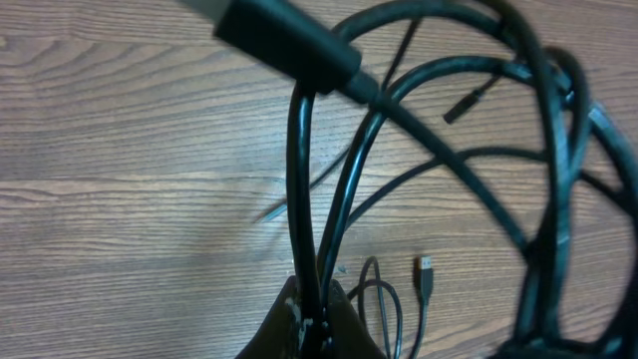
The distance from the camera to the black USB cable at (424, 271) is 324 mm.
